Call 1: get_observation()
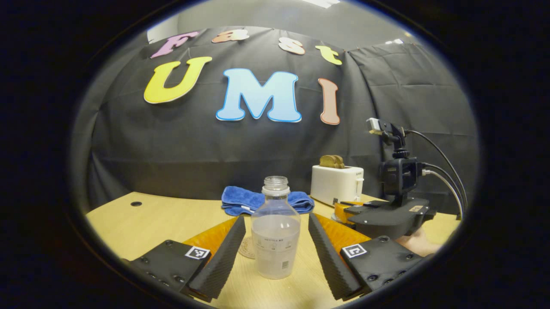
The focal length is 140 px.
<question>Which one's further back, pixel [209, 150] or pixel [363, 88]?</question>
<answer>pixel [363, 88]</answer>
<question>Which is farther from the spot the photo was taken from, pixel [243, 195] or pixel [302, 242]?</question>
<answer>pixel [243, 195]</answer>
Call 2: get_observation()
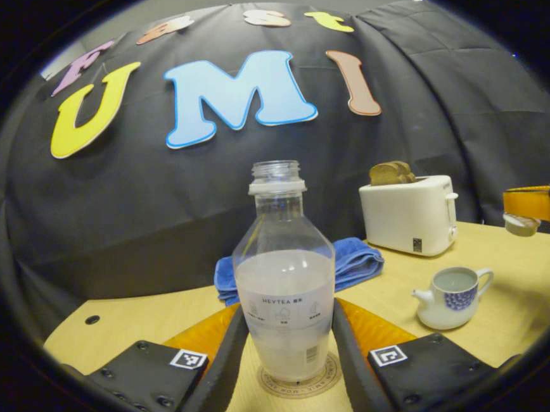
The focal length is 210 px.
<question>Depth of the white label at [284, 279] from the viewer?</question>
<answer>92 mm</answer>
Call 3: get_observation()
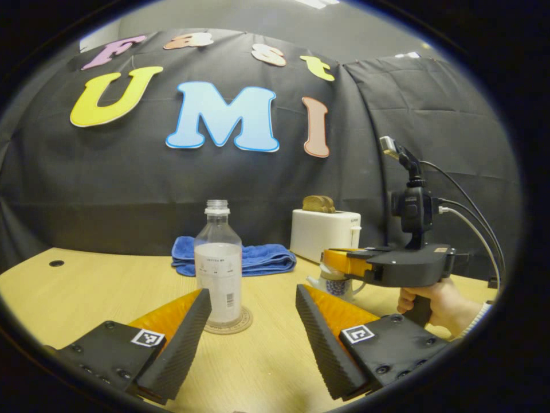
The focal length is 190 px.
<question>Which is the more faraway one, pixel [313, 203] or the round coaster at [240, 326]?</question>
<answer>pixel [313, 203]</answer>
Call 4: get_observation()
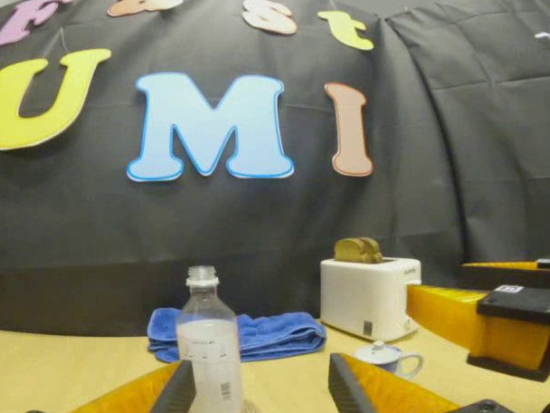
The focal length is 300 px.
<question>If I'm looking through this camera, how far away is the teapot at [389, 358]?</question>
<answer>266 mm</answer>
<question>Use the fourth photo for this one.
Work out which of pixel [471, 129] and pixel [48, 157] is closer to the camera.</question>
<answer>pixel [48, 157]</answer>
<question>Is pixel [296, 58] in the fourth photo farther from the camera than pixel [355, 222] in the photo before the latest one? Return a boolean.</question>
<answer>true</answer>
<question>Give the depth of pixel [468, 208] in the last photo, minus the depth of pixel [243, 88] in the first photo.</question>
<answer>155 mm</answer>
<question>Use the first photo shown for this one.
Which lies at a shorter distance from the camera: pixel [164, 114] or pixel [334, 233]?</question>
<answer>pixel [334, 233]</answer>
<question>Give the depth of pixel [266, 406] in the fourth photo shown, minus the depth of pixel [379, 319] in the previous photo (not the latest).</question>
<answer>210 mm</answer>
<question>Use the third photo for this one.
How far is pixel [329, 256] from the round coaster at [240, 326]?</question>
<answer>183 mm</answer>
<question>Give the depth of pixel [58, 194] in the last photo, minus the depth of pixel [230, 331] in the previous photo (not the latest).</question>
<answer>281 mm</answer>
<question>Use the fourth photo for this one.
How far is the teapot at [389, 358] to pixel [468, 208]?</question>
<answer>632 mm</answer>
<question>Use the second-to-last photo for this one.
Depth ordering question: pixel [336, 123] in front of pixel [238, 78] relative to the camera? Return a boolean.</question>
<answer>false</answer>
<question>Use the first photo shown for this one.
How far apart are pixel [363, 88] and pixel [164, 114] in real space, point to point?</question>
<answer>1256 mm</answer>
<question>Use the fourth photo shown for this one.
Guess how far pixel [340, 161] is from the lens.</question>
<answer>737 mm</answer>
